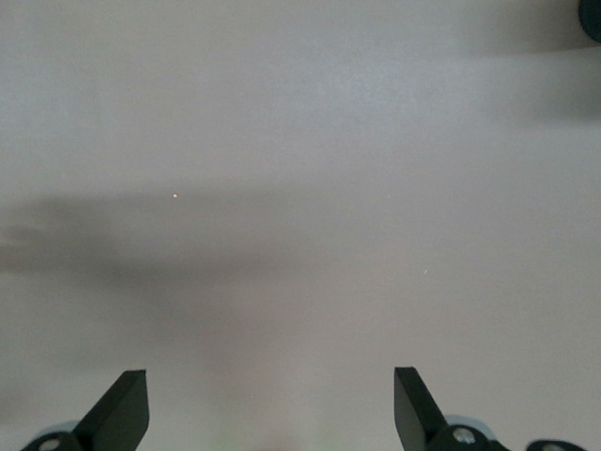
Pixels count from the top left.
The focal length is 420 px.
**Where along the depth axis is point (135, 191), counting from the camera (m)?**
0.609 metres

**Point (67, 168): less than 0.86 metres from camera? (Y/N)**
Y

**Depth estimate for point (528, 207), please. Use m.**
0.607 metres

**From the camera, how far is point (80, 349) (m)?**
0.668 metres

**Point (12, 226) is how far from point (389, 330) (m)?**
0.594 metres

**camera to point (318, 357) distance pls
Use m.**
0.666 metres

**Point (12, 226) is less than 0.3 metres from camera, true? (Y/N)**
N

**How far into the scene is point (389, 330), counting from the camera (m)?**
0.654 metres

